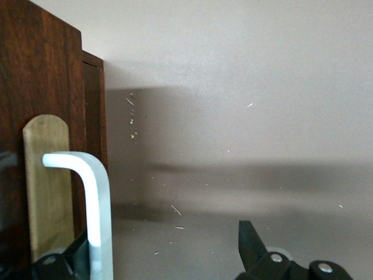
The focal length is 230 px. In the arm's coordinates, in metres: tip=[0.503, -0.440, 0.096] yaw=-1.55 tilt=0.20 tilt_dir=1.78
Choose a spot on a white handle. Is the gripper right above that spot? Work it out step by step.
White handle: at (96, 192)
Going straight down, the gripper lands at: (197, 183)
Offset right in the image ≈ -0.028 m
Offset up in the image ≈ 0.043 m, after correcting for the viewing angle (in raw pixels, the point is below the landing spot)
Image right, in the arm's axes = (cos(yaw), sin(yaw)) = (cos(-1.55), sin(-1.55)) = (0.021, -1.000)
Image up, in the arm's axes = (-sin(yaw), cos(yaw)) = (1.000, 0.021)
Move = offset right * image right + offset up * image up = -0.028 * (0.021, -1.000) + 0.043 * (1.000, 0.021) = (0.042, 0.029) m
Goal = tip + move = (0.503, -0.440) + (0.042, 0.029) = (0.545, -0.411) m
Distance to move = sqrt(0.042^2 + 0.029^2) = 0.051 m
Lined up (within 0.02 m)? 0.051 >= 0.02, so no
